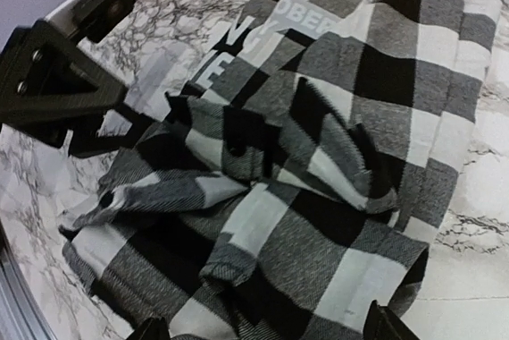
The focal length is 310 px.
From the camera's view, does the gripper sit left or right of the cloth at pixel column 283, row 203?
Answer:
left
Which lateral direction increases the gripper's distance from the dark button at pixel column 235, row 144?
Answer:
right
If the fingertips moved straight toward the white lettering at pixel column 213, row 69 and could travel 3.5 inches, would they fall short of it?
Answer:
yes
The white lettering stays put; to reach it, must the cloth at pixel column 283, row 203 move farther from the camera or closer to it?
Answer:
farther
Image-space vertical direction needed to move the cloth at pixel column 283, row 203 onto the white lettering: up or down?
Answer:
up
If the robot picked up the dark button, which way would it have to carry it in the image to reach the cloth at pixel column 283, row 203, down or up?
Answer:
down
